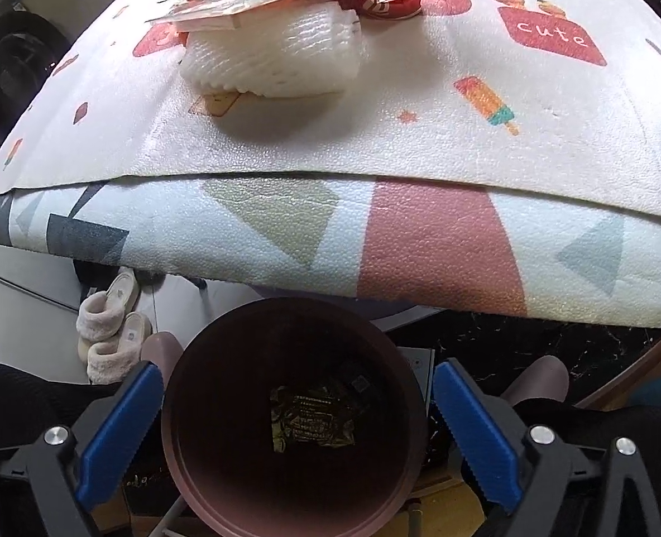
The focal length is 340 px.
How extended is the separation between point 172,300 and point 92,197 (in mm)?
566

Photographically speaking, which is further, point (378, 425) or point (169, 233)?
point (378, 425)

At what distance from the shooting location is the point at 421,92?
0.189 m

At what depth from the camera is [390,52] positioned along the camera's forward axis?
0.209 meters

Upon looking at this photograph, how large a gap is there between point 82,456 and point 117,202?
0.205 meters

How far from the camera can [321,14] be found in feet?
0.533

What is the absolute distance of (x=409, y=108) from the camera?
0.611 feet

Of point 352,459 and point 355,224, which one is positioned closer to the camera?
point 355,224

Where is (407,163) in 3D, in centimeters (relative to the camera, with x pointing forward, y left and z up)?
(17.2, -4.1, 5.5)

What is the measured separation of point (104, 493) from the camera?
56 mm

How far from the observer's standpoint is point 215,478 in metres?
0.314

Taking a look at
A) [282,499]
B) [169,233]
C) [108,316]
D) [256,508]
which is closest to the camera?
[169,233]

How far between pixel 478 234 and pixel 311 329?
0.261 metres

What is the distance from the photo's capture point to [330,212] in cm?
17.3

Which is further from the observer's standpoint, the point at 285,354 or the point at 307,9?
the point at 285,354

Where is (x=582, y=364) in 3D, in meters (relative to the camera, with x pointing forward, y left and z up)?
(0.532, -0.508, -0.188)

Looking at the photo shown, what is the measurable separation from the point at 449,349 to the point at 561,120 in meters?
0.510

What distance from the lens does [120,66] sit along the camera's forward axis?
29.6 centimetres

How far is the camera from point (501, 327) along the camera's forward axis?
1.966 feet

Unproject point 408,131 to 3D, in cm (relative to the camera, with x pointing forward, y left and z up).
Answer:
(18.0, -4.5, 7.7)

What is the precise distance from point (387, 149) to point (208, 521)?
352 mm

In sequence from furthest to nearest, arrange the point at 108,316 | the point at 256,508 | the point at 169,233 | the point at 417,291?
the point at 108,316 → the point at 256,508 → the point at 169,233 → the point at 417,291

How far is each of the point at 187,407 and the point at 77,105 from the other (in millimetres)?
376
